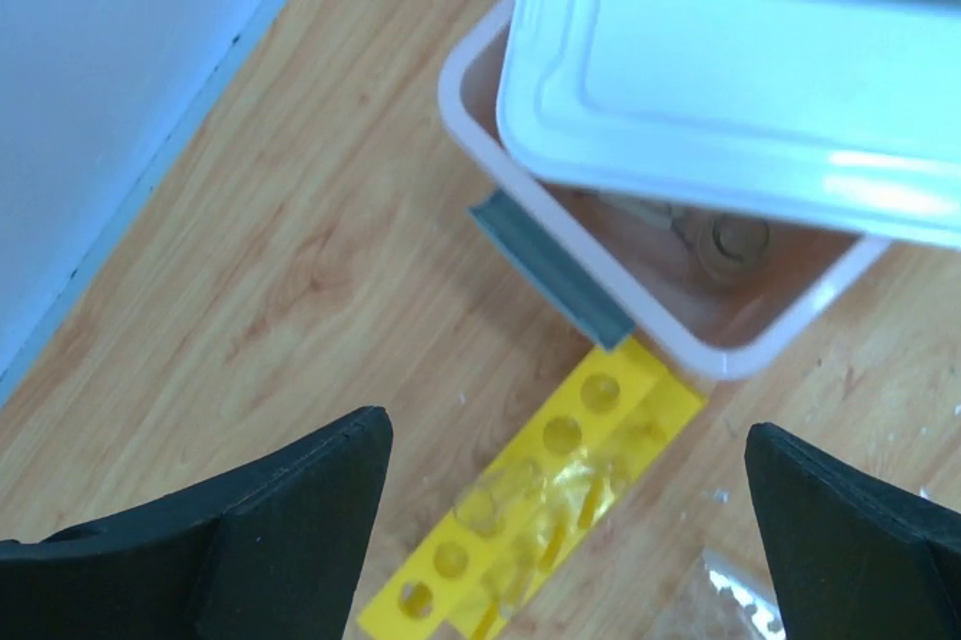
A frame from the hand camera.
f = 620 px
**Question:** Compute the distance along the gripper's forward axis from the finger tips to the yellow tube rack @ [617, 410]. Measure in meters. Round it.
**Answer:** approximately 0.11 m

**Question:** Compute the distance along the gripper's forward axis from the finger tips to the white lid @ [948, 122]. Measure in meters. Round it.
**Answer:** approximately 0.16 m

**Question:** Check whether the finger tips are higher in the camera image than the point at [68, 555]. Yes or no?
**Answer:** yes

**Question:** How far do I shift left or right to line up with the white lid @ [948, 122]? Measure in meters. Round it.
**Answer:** right by 0.16 m

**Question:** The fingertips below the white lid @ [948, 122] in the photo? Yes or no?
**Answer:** yes

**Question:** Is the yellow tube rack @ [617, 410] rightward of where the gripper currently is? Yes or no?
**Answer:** yes

